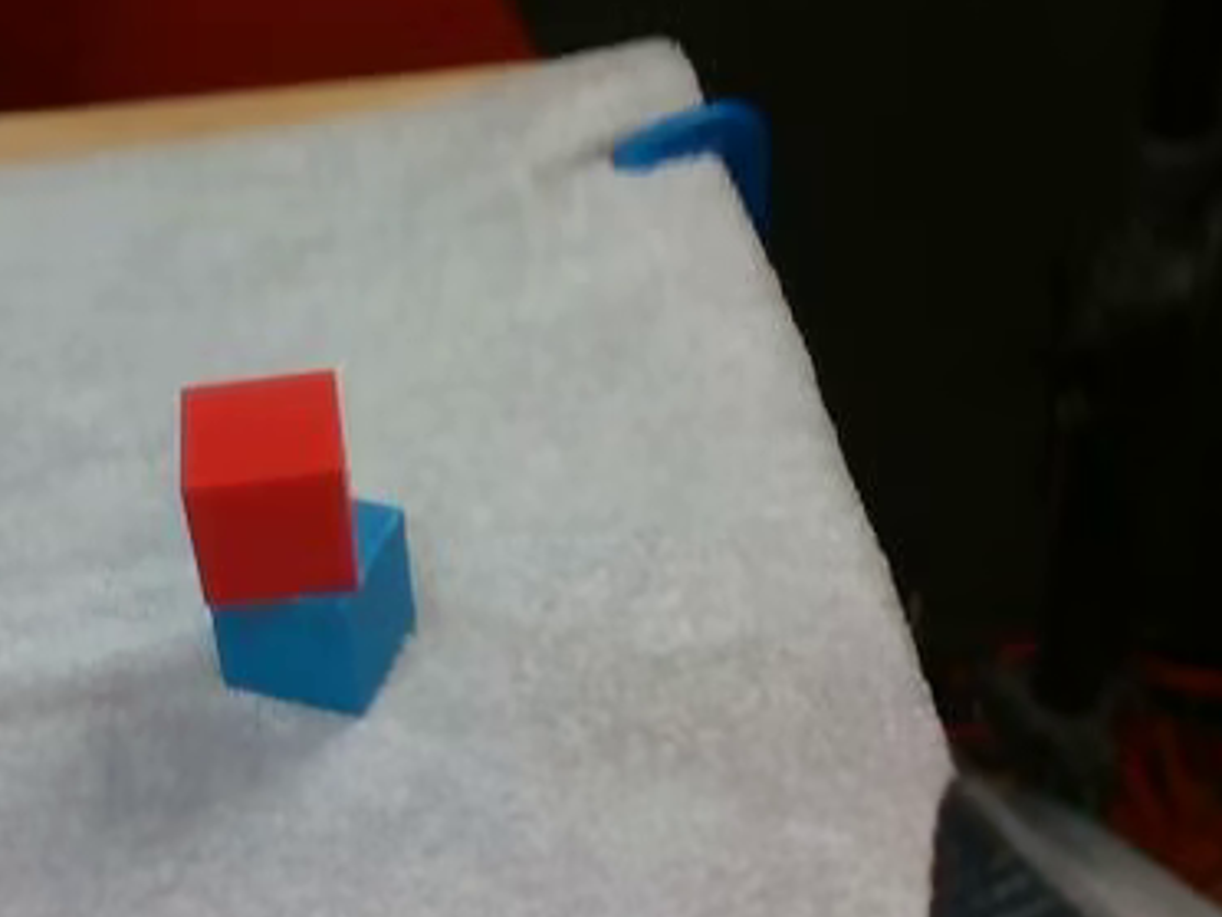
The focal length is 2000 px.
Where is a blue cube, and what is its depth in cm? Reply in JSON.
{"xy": [316, 652], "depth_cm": 49.9}
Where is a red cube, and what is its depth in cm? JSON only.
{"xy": [267, 478], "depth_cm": 46.6}
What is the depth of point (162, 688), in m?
0.520
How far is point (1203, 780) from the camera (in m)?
1.284
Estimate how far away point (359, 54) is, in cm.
93.9
